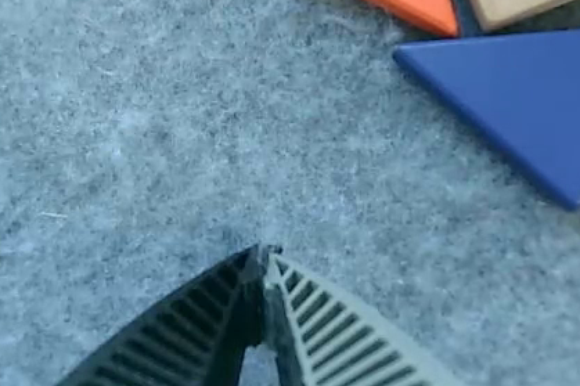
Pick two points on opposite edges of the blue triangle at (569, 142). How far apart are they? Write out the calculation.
Physical size ≈ 3.4 cm
Edges: (561, 31), (574, 208)
Size in pixels = √((574 − 561)² + (208 − 31)²) = 177 px
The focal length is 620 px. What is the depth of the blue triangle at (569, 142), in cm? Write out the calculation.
Distance = focal length × physical size / size in pixels = 620 × 3.4 / 177 = 11.9 cm
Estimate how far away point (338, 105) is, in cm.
13.6
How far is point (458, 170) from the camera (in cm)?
13.1
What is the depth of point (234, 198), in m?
0.14
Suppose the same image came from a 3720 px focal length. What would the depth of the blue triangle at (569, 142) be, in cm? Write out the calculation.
Distance = focal length × physical size / size in pixels = 3720 × 3.4 / 177 = 71.5 cm
